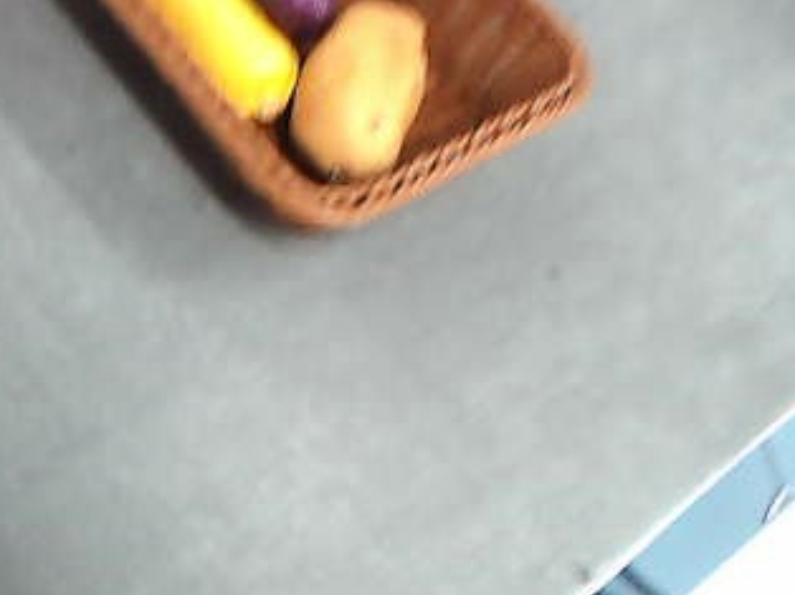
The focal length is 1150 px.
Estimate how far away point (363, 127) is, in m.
0.525
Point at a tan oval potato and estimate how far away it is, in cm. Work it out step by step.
Location: (360, 89)
Edges: (302, 69), (415, 107)
Size in the image = √((415 − 302)² + (107 − 69)²) = 119 px
Physical size ≈ 5.5 cm
Depth = focal length × physical size / size in the image = 1150 × 5.5 / 119 = 53.2 cm
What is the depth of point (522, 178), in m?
0.599
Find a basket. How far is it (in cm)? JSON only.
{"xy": [507, 64], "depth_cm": 58.1}
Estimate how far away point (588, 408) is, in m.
0.551
